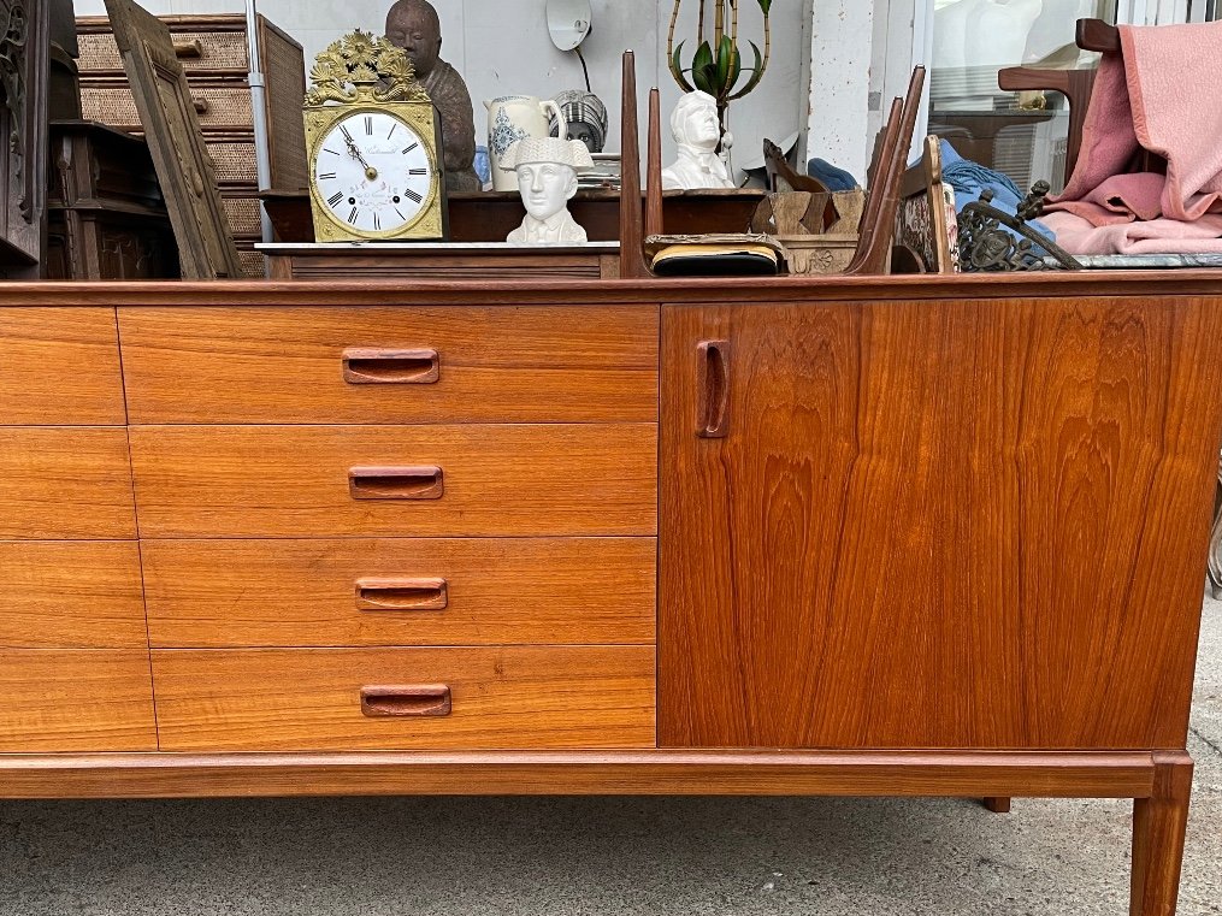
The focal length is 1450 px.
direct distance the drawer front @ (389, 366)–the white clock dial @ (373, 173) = 67 cm
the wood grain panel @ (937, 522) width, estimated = 56 cm
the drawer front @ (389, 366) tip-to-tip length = 65 cm
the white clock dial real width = 20 cm
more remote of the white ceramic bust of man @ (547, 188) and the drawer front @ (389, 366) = The white ceramic bust of man
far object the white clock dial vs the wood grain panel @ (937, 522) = The white clock dial
